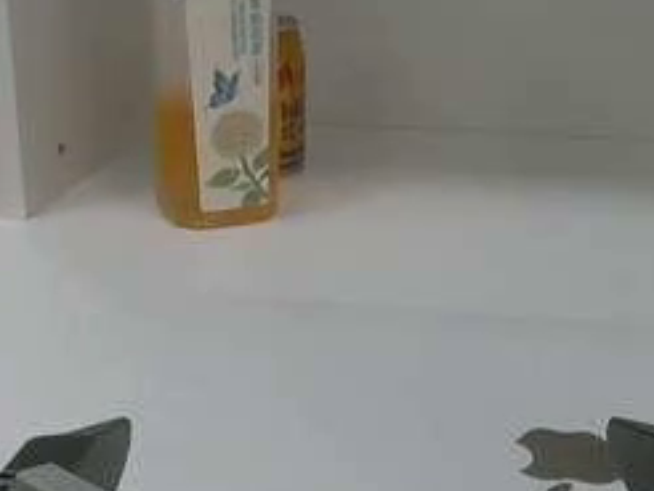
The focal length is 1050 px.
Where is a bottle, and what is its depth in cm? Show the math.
Position in the image: (216, 86)
Opposite edges: (155, 21), (272, 19)
Size in pixels = √((272 - 155)² + (21 - 19)²) = 117 px
Real size ≈ 5.8 cm
Depth = focal length · real size / size in pixels = 1050 · 5.8 / 117 = 52.1 cm
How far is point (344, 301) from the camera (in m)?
0.461
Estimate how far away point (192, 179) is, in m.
0.532
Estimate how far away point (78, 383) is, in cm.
38.2
